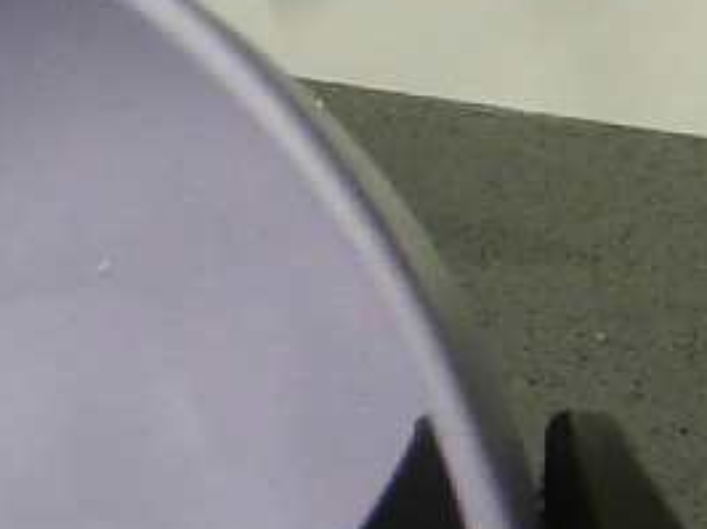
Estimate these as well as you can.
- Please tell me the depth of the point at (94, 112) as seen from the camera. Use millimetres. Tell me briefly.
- Close to 141 millimeters.
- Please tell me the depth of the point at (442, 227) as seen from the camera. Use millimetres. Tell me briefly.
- Close to 691 millimeters.
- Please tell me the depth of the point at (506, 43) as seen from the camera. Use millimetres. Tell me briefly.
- Close to 713 millimeters.
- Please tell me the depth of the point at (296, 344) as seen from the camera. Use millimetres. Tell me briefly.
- Close to 140 millimeters.
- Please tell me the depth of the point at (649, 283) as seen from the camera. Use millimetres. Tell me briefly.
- Close to 625 millimeters.
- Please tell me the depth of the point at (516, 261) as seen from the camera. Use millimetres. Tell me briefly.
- Close to 657 millimeters.
